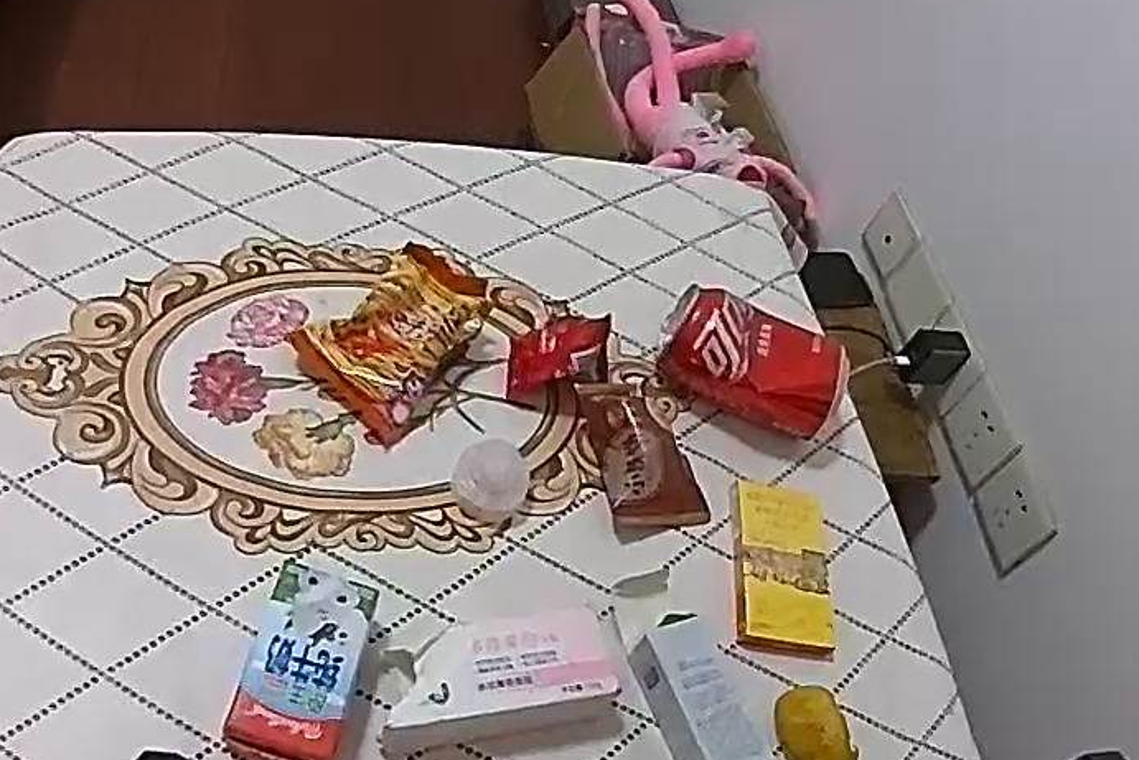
Can you see a small table? Yes or no?
yes
Point to the yellow box, then give the depth in inches.
(780, 571), 21.9 inches
Give the pixel coordinates of a pale blue box.
(706, 727)
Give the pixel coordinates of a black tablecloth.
can't see any black tablecloth
Find the pink toy and give the pixel.
(651, 94)
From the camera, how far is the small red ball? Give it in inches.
no small red ball in this image
